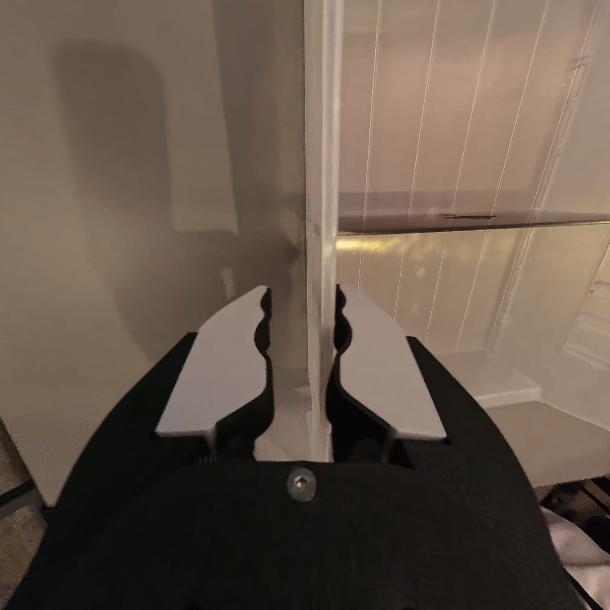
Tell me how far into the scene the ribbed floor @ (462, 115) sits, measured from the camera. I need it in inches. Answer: Approximately 6.6 inches
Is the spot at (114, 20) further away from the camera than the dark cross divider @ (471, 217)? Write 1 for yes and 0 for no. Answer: 0
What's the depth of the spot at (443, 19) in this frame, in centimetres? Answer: Approximately 14.6 centimetres
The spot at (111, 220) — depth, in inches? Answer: Approximately 6.1 inches
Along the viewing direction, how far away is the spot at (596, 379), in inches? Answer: Approximately 7.9 inches
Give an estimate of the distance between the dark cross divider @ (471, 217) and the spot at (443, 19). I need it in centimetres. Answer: Approximately 11.8 centimetres
